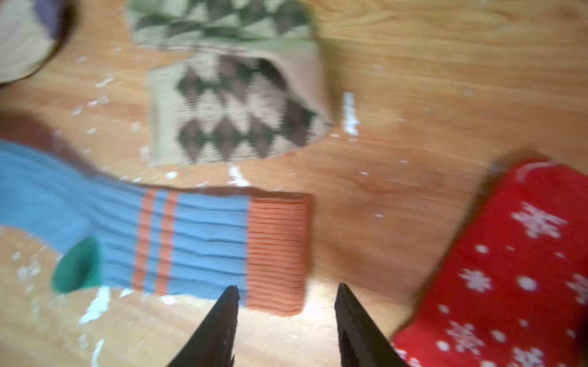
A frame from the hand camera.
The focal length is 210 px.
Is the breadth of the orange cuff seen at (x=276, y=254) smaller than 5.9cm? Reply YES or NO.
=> YES.
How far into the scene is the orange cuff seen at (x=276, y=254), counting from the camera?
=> Looks like 14.4cm.
